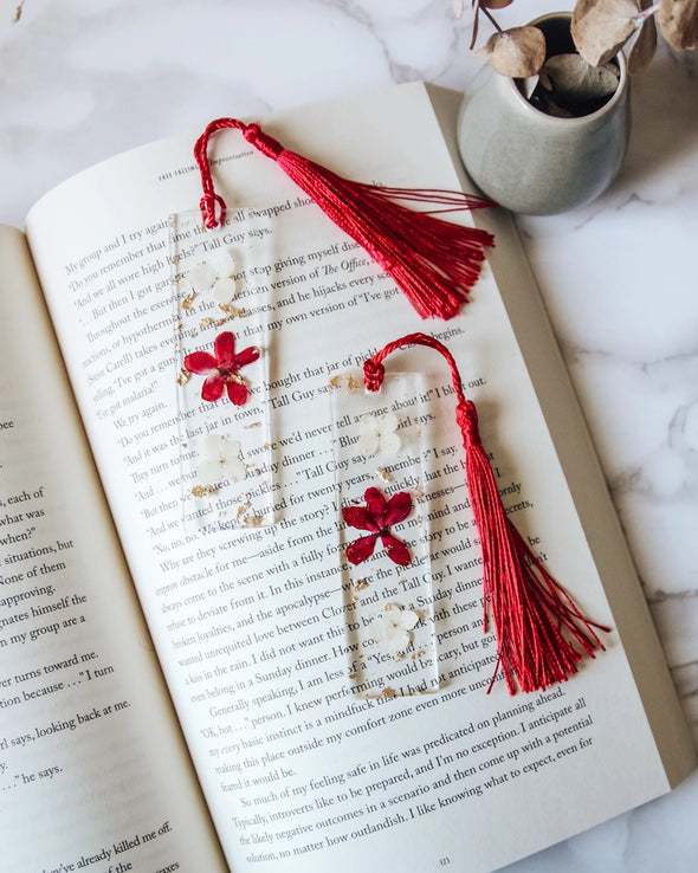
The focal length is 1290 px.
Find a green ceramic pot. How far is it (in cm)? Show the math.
Position in the image: (541, 140)
Opposite edges: (458, 140), (628, 135)
Apparent size = sqrt((628 - 458)^2 + (140 - 135)^2) = 170 px
Real size: about 5.0 cm
Depth = focal length * real size / apparent size = 1290 * 5.0 / 170 = 37.9 cm
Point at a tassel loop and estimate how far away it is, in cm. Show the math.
Position in the image: (509, 564)
Opposite edges: (409, 334), (558, 678)
Apparent size = sqrt((558 - 409)^2 + (678 - 334)^2) = 375 px
Real size: about 11.2 cm
Depth = focal length * real size / apparent size = 1290 * 11.2 / 375 = 38.5 cm
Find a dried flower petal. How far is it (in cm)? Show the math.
Position in the image: (580, 78)
Opposite edges: (544, 71), (616, 85)
Apparent size = sqrt((616 - 544)^2 + (85 - 71)^2) = 73 px
Real size: about 2.1 cm
Depth = focal length * real size / apparent size = 1290 * 2.1 / 73 = 37.1 cm
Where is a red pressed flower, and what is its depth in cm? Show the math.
Position in the image: (379, 525)
Opposite edges: (364, 560), (382, 493)
Apparent size = sqrt((382 - 364)^2 + (560 - 493)^2) = 69 px
Real size: about 2.1 cm
Depth = focal length * real size / apparent size = 1290 * 2.1 / 69 = 39.3 cm
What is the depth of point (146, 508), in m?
0.40
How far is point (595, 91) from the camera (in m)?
0.37
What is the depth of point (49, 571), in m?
0.40
